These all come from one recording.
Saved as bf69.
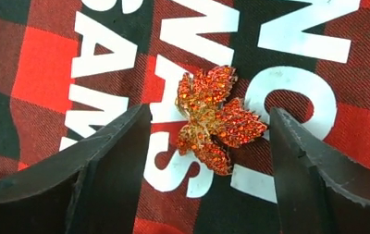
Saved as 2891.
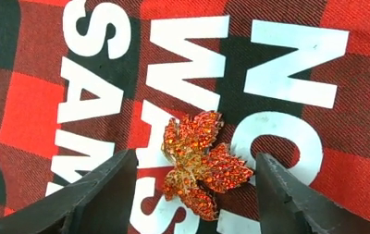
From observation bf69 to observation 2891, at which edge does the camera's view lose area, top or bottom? Bottom.
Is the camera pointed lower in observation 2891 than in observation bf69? No.
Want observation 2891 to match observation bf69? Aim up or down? Down.
